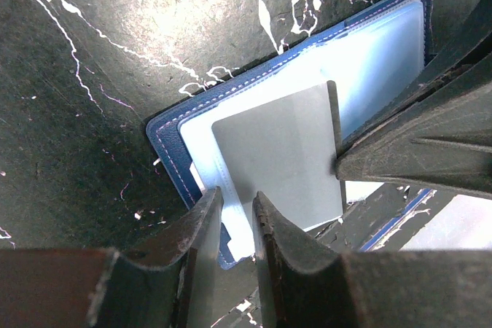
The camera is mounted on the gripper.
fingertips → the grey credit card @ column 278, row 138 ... 1.3 in.
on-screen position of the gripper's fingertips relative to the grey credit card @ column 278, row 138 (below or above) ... Below.
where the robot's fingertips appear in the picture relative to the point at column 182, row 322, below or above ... Above.
